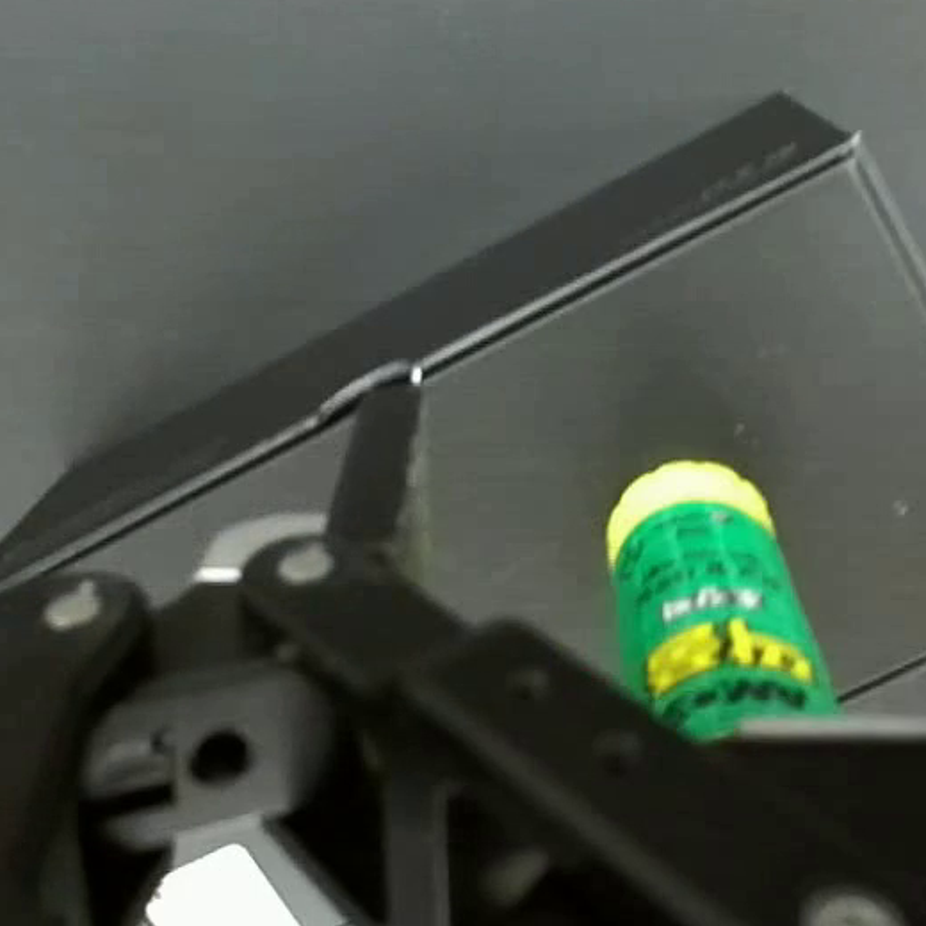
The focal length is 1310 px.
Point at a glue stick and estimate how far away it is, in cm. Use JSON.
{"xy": [714, 608], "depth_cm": 20.0}
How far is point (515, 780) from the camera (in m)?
0.083
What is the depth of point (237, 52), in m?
0.302
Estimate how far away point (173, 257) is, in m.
0.315
